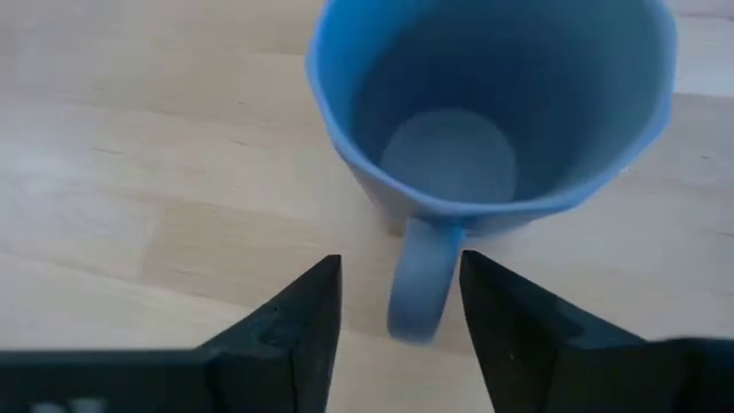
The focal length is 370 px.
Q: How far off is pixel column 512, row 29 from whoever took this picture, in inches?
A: 4.6 in or so.
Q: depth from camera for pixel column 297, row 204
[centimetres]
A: About 18.7 cm from the camera.
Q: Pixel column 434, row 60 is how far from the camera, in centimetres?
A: 13.7 cm, roughly.
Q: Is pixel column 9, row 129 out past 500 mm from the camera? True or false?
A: false
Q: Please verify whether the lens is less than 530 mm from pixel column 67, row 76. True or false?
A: true
